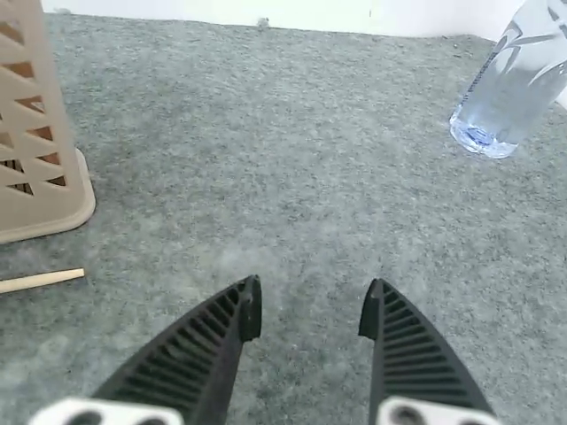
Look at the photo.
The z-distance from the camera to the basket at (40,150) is 16.8 cm.
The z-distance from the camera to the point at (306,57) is 33.5 cm.
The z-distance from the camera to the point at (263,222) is 22.5 cm.
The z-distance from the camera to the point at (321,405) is 17.1 cm.
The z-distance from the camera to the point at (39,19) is 13.5 cm.
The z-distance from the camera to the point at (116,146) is 24.4 cm.
